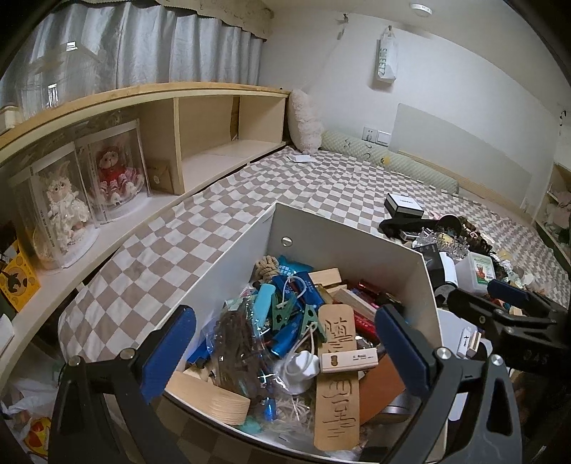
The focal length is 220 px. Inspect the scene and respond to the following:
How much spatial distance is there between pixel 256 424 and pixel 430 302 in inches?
9.74

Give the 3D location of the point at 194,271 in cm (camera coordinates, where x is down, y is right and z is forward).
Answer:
(4.6, -15.2, 35.2)

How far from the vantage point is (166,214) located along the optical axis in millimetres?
449

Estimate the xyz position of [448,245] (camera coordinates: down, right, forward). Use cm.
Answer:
(0.1, 45.0, 47.3)

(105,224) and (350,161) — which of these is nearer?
(105,224)

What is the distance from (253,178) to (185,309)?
634 millimetres

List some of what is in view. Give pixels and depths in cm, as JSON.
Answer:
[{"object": "white box", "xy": [343, 238], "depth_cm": 34.4}, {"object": "carved wooden plaque", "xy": [337, 375], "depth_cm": 18.6}, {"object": "wooden shelf", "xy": [214, 156], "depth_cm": 78.5}]

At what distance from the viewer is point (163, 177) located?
1.559 feet

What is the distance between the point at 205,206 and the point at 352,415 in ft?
1.679

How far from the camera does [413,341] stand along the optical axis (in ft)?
0.237

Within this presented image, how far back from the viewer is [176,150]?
42.9cm

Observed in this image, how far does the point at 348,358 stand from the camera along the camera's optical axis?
0.598ft

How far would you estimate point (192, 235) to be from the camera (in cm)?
42.3

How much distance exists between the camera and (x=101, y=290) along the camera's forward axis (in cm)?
27.0

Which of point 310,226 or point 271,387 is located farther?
point 310,226

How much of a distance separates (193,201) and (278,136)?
682mm

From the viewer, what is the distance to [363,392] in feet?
0.570

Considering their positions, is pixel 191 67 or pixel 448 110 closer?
pixel 191 67
